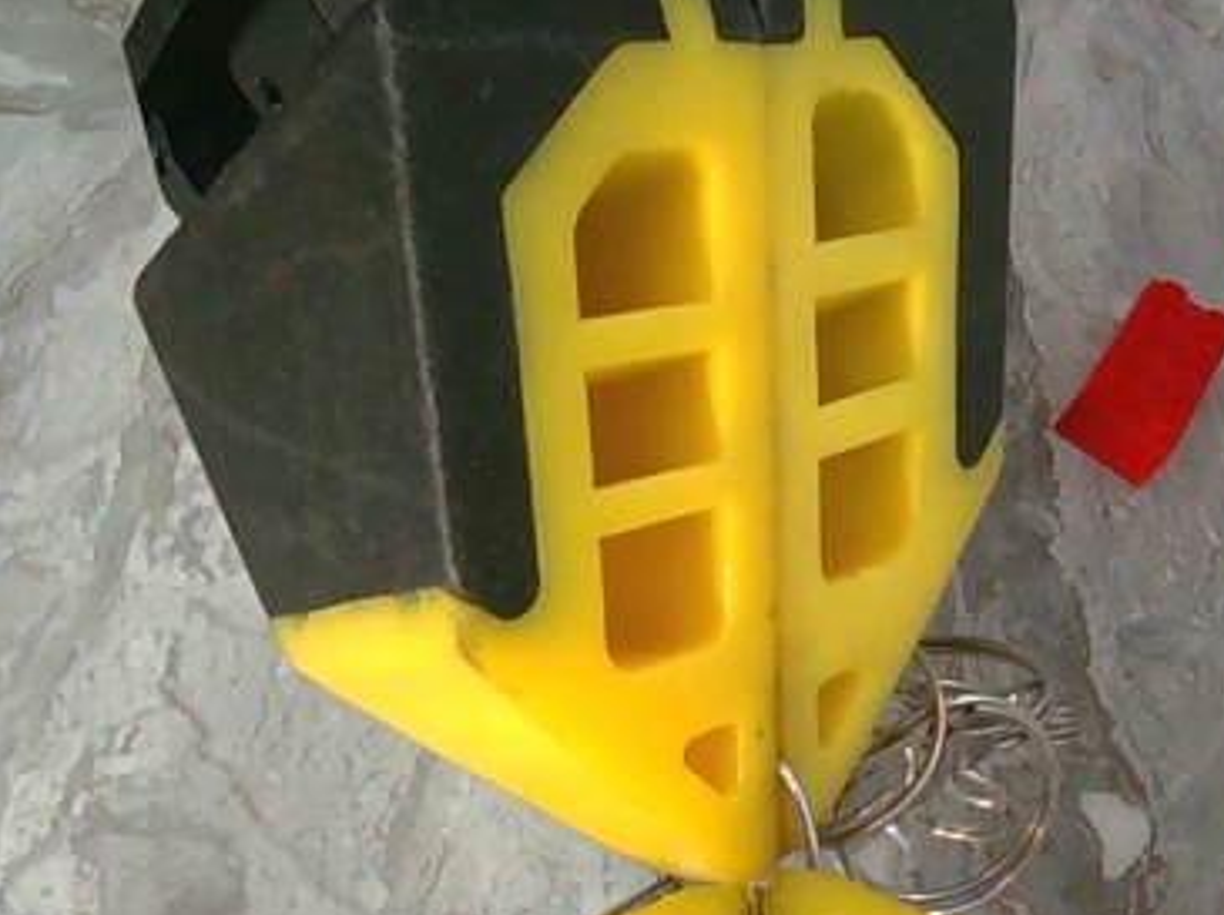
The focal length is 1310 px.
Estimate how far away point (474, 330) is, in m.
0.07
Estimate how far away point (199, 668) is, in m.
0.29
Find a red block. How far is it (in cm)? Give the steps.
Position in the image: (1145, 383)
Edges: (1105, 351), (1195, 410)
Size in the image = √((1195 - 1105)² + (410 - 351)²) = 108 px
Actual size ≈ 3.1 cm
Depth = focal length · actual size / size in the image = 1310 · 3.1 / 108 = 37.6 cm
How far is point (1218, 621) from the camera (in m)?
0.37
